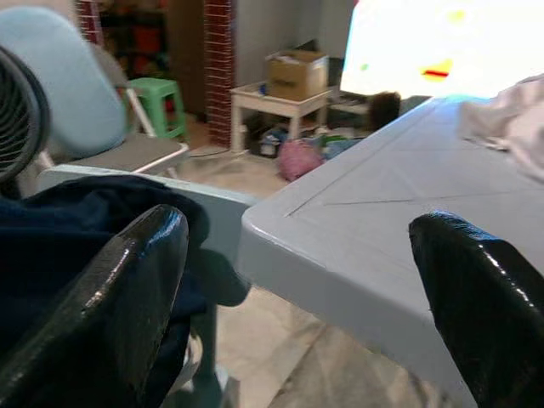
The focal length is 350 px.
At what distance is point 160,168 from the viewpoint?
3.825 feet

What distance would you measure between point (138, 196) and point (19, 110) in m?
0.32

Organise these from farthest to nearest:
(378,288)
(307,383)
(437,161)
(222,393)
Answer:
(307,383)
(222,393)
(437,161)
(378,288)

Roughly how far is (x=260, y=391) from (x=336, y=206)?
0.81 metres

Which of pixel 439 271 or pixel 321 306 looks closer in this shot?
pixel 439 271

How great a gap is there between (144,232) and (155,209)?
0.02 m

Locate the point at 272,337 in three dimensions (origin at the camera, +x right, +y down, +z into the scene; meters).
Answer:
(0.001, 0.410, 1.022)

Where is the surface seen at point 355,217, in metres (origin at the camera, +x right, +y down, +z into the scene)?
(0.056, 0.011, 0.230)

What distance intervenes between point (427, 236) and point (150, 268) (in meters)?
0.07

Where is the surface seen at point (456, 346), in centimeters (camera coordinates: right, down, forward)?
(4.4, 3.5, 8.1)

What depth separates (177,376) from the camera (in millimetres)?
324

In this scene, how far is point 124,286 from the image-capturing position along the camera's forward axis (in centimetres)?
6.3

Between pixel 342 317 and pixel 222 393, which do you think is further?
pixel 222 393

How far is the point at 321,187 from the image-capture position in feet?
0.87

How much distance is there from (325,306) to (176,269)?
0.381 ft

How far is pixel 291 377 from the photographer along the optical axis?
3.004 feet

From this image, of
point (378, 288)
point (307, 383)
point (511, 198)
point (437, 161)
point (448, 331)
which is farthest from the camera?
point (307, 383)

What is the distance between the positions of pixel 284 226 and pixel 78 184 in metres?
0.35

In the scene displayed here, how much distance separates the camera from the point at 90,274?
0.209 ft

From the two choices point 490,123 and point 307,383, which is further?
point 307,383

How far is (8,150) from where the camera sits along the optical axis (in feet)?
1.94

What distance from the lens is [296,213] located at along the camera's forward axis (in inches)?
8.95

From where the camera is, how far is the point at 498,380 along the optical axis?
2.64 inches
